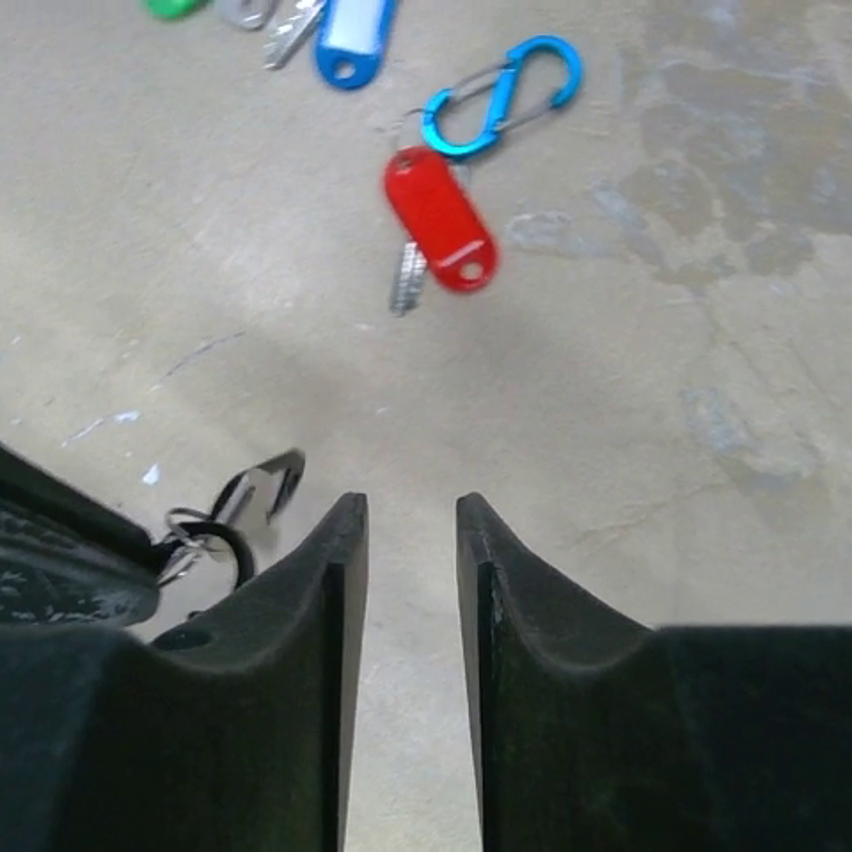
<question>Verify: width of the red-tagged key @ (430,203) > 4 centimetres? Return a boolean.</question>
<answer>false</answer>
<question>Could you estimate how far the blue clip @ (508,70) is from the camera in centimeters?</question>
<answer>around 21.4 centimetres</answer>
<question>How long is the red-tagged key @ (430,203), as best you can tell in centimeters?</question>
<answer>around 5.0 centimetres</answer>
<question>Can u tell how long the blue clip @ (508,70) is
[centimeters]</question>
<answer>around 5.3 centimetres</answer>
